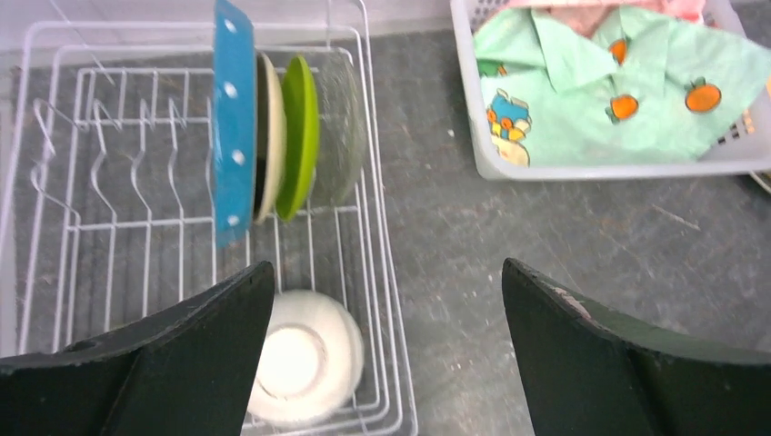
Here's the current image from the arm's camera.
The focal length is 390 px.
Q: Tell me, which is closer to the gripper's fingertips: the rack at pixel (118, 182) or the white bowl at pixel (295, 359)?
(A) the white bowl
(B) the rack
A: A
Q: The lime-green plate at pixel (299, 136) vs. the blue dotted plate at pixel (234, 127): which is farther from the gripper fingertips?
(A) the lime-green plate
(B) the blue dotted plate
A: A
Q: Which way along the image's horizontal axis does the rack at pixel (118, 182) need to go to meet the cream plate at pixel (270, 136)? Select left or right.
(A) right
(B) left
A: A
